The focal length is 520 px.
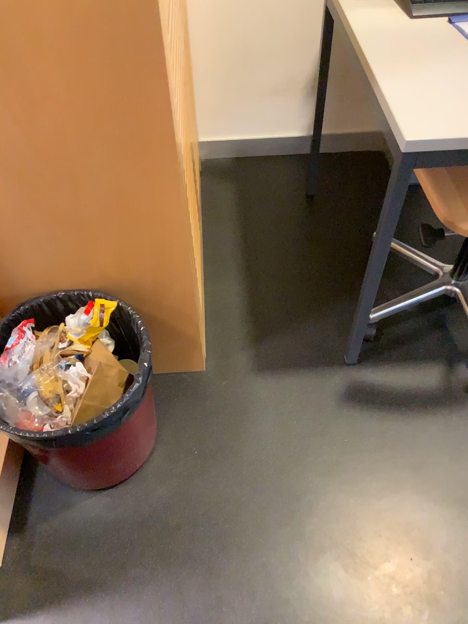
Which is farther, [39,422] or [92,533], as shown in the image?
[92,533]

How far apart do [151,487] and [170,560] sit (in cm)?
18

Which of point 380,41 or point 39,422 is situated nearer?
point 39,422

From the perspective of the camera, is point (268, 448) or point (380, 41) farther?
point (268, 448)

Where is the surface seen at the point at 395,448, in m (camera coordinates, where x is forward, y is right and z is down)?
(1.31, 0.41, 0.36)

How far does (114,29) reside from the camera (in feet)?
2.50

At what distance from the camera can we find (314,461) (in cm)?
130

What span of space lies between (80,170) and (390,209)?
24.0 inches

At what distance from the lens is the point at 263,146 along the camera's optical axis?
2102 mm

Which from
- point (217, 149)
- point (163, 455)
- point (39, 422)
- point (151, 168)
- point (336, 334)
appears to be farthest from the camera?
point (217, 149)

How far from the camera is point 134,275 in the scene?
3.85ft

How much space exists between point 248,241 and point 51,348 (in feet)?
2.88

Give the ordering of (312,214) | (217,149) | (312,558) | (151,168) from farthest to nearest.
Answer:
(217,149)
(312,214)
(312,558)
(151,168)

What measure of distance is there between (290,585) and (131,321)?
0.67m

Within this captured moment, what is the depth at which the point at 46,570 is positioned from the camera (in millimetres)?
1153

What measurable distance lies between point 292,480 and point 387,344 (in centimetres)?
51

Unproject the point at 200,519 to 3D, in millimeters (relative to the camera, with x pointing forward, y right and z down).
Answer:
(1215, -78, 502)

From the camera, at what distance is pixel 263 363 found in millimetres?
1490

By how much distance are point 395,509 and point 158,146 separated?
38.1 inches

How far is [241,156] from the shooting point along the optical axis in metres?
2.12

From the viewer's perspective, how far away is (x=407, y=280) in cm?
165

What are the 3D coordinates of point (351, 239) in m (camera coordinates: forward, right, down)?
(1.82, 0.41, -0.23)

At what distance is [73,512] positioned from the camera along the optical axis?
1.23m
